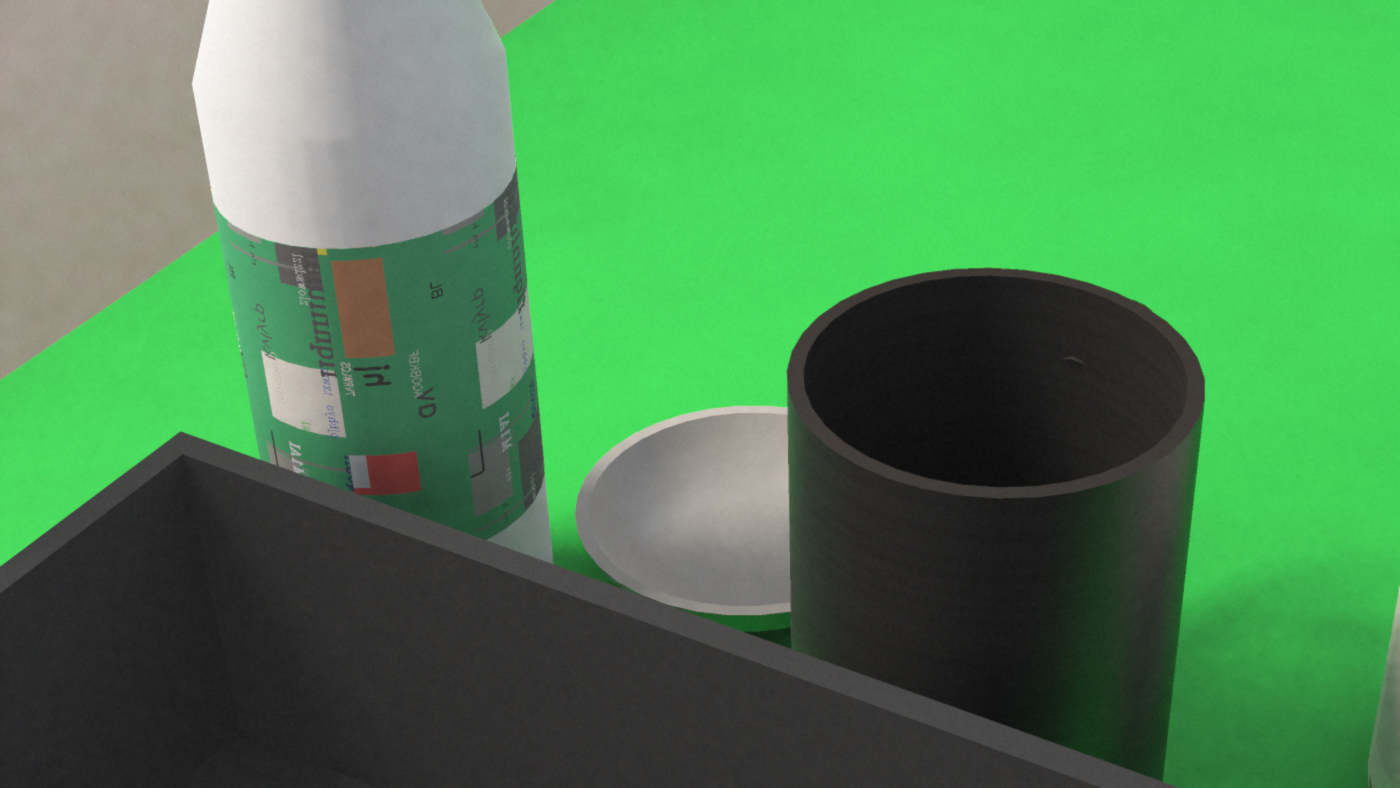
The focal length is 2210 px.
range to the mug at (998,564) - 37.2cm
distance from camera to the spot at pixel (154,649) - 43.8cm
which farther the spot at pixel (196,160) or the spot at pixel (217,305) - the spot at pixel (196,160)
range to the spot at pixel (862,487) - 37.5cm
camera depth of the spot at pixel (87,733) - 42.7cm
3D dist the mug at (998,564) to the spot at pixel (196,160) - 65.6cm
